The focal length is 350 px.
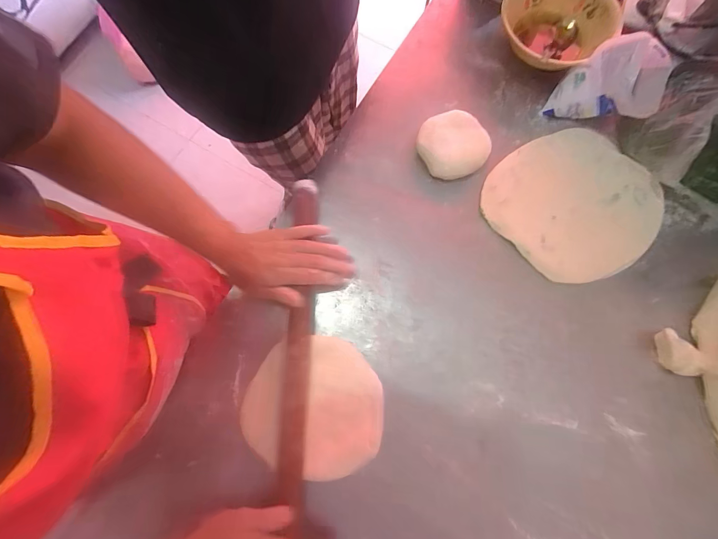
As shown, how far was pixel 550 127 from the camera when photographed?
21.14 inches

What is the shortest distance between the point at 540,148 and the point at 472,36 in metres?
0.227

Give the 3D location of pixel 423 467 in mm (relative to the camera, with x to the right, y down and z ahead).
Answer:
(81, 248, 438)

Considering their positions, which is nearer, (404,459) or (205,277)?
(404,459)

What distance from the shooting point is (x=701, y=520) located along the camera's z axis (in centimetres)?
40.3

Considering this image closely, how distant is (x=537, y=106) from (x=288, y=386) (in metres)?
0.555

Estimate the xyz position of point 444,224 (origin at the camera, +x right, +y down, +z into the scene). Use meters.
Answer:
(0.123, -0.065, 0.502)

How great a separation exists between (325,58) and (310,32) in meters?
0.051

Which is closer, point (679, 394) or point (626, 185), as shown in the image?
point (679, 394)

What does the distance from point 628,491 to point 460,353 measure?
9.67 inches

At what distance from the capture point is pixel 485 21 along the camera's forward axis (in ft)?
1.889

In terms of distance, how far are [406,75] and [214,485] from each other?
644 millimetres

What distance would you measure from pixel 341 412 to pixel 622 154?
1.764 ft

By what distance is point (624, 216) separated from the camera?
0.488m

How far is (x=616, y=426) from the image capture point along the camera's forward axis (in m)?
0.434

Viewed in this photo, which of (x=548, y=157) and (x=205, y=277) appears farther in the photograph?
(x=205, y=277)

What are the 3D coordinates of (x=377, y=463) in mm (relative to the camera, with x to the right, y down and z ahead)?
(24, 246, 441)

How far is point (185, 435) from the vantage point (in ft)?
1.450

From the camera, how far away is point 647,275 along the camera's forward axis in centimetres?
48.4

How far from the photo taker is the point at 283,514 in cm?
37.9

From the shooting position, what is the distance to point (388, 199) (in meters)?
0.528
